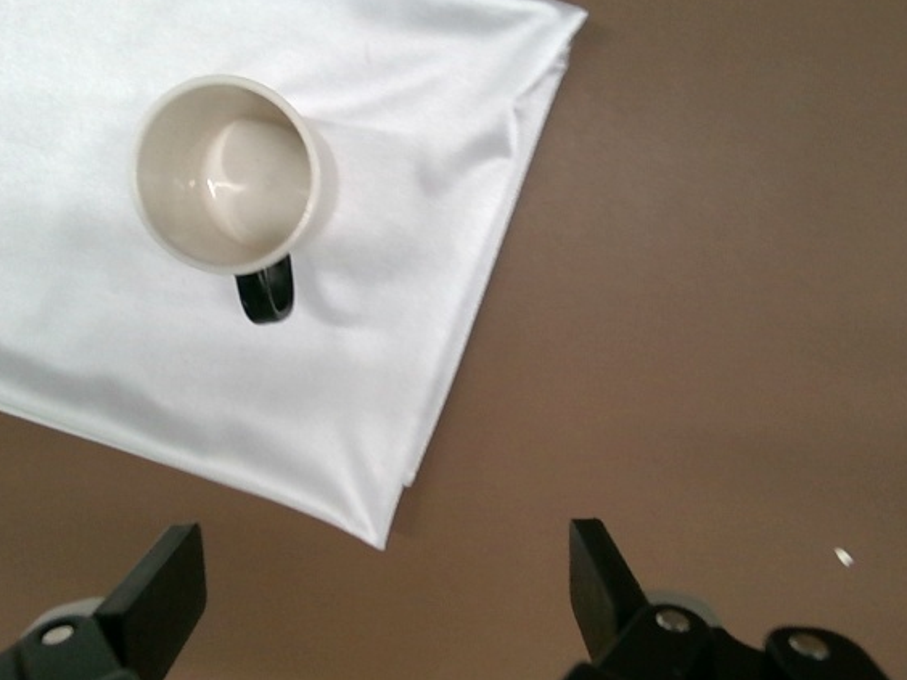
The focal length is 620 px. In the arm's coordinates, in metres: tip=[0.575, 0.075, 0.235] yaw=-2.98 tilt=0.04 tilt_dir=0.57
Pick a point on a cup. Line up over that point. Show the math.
Cup: at (227, 159)
Where the gripper would land: (423, 349)
Error right in the picture: about -0.119 m
Error up in the picture: about 0.120 m
Picture right, in the arm's axes = (cos(yaw), sin(yaw)) = (cos(-2.98), sin(-2.98)) = (-0.987, -0.161)
Picture up, in the arm's axes = (-sin(yaw), cos(yaw)) = (0.161, -0.987)
Move = error right * picture right + error up * picture up = -0.119 * (-0.987, -0.161) + 0.120 * (0.161, -0.987) = (0.137, -0.099) m
Goal = tip + move = (0.575, 0.075) + (0.137, -0.099) = (0.712, -0.024) m
Length of the move = sqrt(0.137^2 + (-0.099)^2) = 0.169 m
Lined up to begin with (within 0.02 m)? 0.169 >= 0.02, so no
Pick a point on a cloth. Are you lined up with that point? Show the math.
Cloth: at (57, 317)
Where the gripper would land: (423, 349)
Error right in the picture: about -0.234 m
Error up in the picture: about 0.023 m
Picture right, in the arm's axes = (cos(yaw), sin(yaw)) = (cos(-2.98), sin(-2.98)) = (-0.987, -0.161)
Picture up, in the arm's axes = (-sin(yaw), cos(yaw)) = (0.161, -0.987)
Move = error right * picture right + error up * picture up = -0.234 * (-0.987, -0.161) + 0.023 * (0.161, -0.987) = (0.235, 0.015) m
Goal = tip + move = (0.575, 0.075) + (0.235, 0.015) = (0.810, 0.090) m
Length of the move = sqrt(0.235^2 + 0.015^2) = 0.235 m
Lined up (within 0.02 m)? 0.235 >= 0.02, so no
